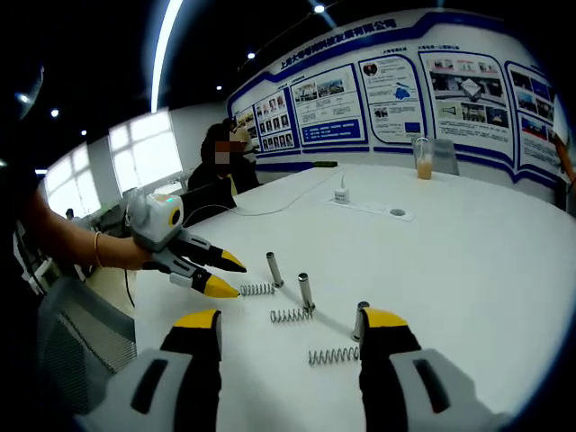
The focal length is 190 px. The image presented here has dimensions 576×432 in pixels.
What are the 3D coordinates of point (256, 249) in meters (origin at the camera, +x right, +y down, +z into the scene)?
(-0.074, 0.057, 0.392)

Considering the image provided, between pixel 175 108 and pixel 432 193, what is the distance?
16.707ft

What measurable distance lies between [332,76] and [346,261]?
257.5cm

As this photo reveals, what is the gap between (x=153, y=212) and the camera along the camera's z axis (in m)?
0.19

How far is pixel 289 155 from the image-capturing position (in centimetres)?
323.9

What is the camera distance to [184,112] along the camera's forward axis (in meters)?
3.53

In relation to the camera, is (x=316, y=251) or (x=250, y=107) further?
(x=250, y=107)

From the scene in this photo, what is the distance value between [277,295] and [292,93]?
3.12 meters

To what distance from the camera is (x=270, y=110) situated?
303.6cm

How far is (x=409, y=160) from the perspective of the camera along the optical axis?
1755 mm

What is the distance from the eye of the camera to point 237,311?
0.24 metres

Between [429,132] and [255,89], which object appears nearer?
[429,132]

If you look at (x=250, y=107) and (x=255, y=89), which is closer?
(x=255, y=89)

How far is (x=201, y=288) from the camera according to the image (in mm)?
216

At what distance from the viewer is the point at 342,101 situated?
6.579 feet

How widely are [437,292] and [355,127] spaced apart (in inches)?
93.31

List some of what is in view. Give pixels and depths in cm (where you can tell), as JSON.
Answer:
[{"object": "wall posters", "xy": [396, 85], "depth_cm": 139.7}, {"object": "long strip light", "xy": [163, 40]}]

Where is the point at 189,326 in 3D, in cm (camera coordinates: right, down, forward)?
(-5.3, 5.4, 7.7)
